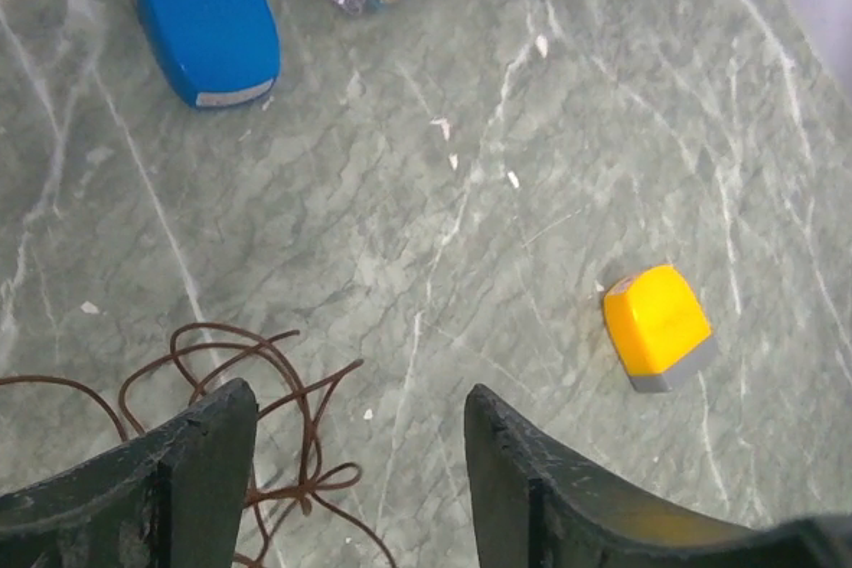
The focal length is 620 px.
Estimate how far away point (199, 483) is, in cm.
10.3
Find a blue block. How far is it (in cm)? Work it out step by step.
Position in the image: (203, 9)
Endpoints: (149, 41), (278, 41)
Size in pixels = 278 - 149 = 129 px
Real size ≈ 4.6 cm
Depth = focal length × real size / size in pixels = 620 × 4.6 / 129 = 22.1 cm
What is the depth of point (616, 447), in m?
0.293
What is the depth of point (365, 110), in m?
0.262
